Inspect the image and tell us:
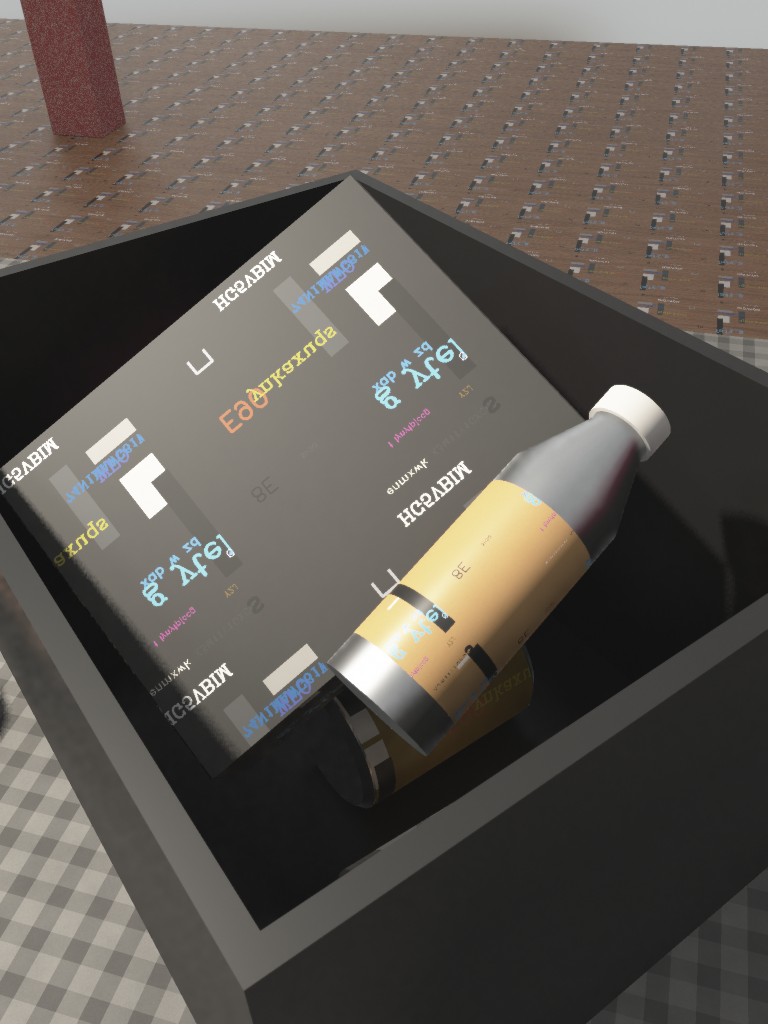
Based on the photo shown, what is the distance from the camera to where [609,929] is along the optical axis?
351mm

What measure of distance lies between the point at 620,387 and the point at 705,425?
7.2 centimetres

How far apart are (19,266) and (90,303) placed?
0.042m

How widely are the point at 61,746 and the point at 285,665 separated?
12.0 cm

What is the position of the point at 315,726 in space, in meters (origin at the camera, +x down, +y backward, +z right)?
(0.108, -0.474, -0.035)

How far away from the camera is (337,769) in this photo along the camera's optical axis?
1.547 feet

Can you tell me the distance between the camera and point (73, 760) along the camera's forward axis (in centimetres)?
39.5

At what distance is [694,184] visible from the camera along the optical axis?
2.868m

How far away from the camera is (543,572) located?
338mm

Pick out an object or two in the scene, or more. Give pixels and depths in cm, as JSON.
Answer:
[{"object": "bottle", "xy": [499, 571], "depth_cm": 33.4}]

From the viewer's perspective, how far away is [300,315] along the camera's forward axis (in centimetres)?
42.2

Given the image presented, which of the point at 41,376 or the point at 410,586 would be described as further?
the point at 41,376

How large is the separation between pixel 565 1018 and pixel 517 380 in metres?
0.263

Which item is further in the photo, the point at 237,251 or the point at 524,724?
the point at 237,251

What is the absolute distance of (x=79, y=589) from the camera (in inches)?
16.21

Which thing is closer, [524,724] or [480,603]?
[480,603]

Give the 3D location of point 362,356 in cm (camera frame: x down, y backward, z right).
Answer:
(-6.9, -41.5, -0.9)

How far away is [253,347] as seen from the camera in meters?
0.422
